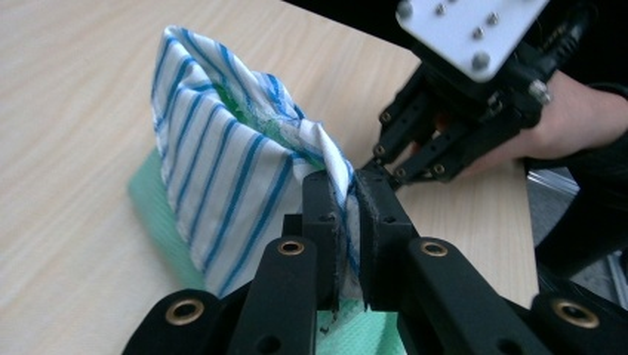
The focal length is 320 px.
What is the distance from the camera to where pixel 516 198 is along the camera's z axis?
27.1 centimetres

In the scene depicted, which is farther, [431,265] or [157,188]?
[157,188]

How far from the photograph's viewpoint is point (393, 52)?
372mm

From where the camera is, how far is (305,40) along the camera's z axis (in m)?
0.348

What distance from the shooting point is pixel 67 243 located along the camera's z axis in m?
0.176

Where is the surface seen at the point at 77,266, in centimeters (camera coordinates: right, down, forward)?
(-12.6, 4.8, 17.0)

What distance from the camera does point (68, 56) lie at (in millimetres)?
260

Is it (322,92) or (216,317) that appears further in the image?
(322,92)

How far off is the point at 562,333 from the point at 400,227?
34mm

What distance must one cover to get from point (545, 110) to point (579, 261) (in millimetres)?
347

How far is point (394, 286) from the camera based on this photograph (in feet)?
0.256

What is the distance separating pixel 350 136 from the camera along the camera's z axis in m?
0.274

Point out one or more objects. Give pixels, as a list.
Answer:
- striped cloth (222,170)

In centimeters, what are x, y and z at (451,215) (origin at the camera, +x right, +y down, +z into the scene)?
(10.6, 2.9, 24.5)

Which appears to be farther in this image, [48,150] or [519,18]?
[48,150]

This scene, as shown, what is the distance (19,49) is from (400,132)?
0.301m

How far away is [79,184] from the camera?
0.649 ft

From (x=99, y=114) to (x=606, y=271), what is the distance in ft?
4.923
